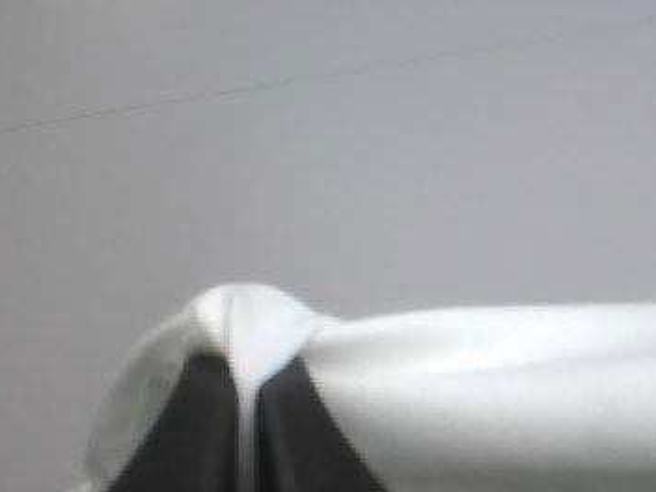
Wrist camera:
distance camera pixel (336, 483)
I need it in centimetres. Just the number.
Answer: 8.7
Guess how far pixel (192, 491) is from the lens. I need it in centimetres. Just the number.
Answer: 8.5
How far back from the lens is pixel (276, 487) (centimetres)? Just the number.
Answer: 8.7
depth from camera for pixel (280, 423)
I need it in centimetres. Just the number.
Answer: 9.7
